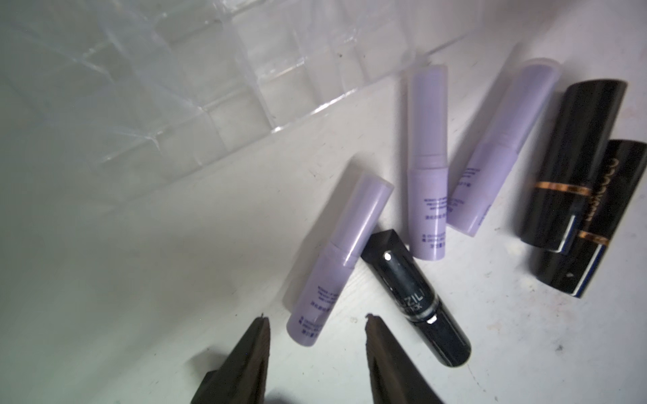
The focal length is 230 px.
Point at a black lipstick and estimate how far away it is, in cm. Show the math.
Location: (417, 300)
Edge pixels: (401, 311), (433, 287)
Size in the image = sqrt((433 - 401)^2 + (311 - 287)^2) = 40 px
Actual size ≈ 1.9 cm
Distance from the camera = focal length * actual size / size in the image = 230 * 1.9 / 40 = 10.9 cm
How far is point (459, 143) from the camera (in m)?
0.117
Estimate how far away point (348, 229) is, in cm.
10.5
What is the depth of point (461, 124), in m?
0.115
